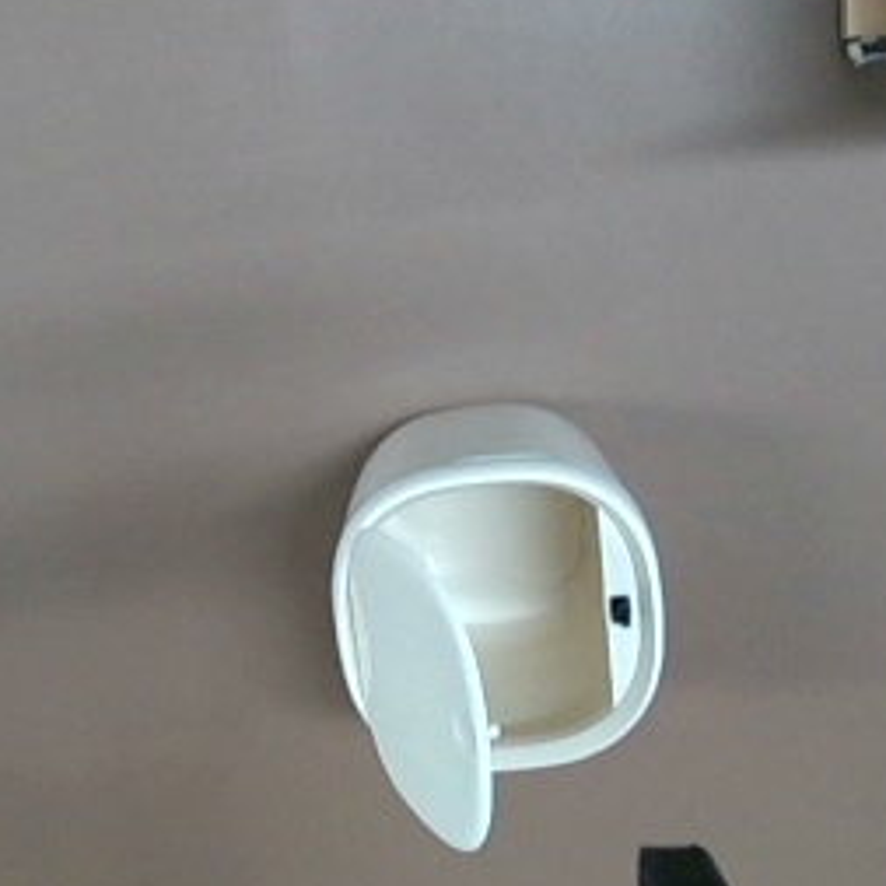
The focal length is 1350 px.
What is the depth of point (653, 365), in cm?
66.0
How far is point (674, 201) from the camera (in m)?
0.64
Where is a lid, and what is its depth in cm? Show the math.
Pixel: (418, 667)
Endpoints: (390, 537), (452, 846)
Apparent span = √((452 − 390)² + (846 − 537)²) = 315 px
True span ≈ 12.0 cm
Depth = focal length × true span / apparent span = 1350 × 12.0 / 315 = 51.4 cm
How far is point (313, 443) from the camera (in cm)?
67.9
